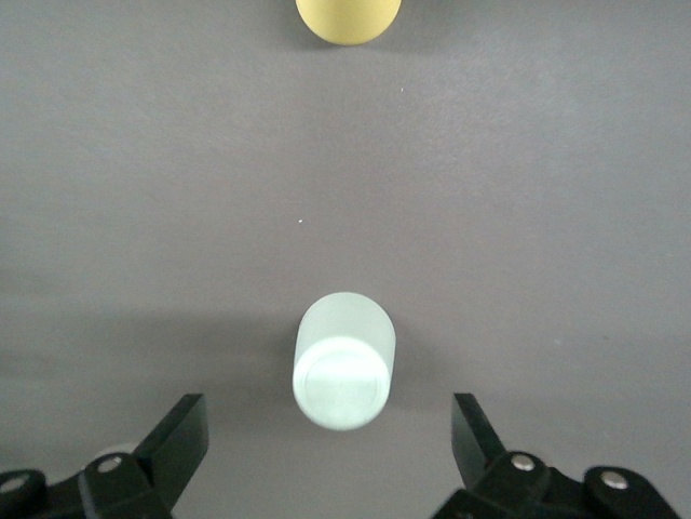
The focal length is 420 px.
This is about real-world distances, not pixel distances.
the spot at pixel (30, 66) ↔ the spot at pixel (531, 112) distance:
14.6 inches.
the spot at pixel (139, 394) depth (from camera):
13.1 inches.
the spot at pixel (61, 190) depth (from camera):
12.5 inches.
